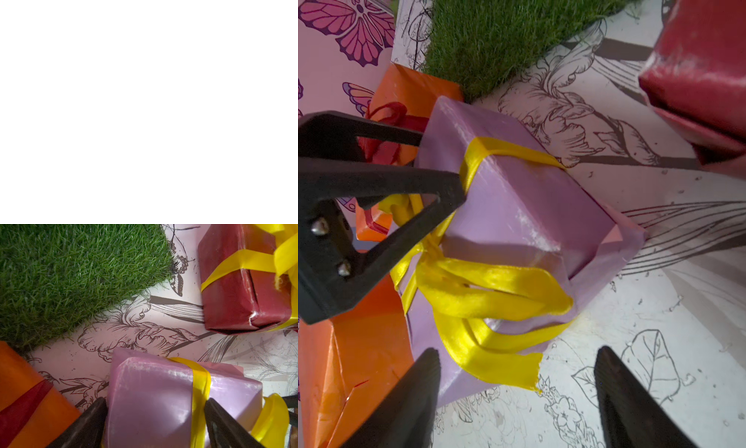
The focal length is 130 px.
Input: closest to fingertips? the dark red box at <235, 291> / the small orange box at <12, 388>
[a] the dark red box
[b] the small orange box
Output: [b] the small orange box
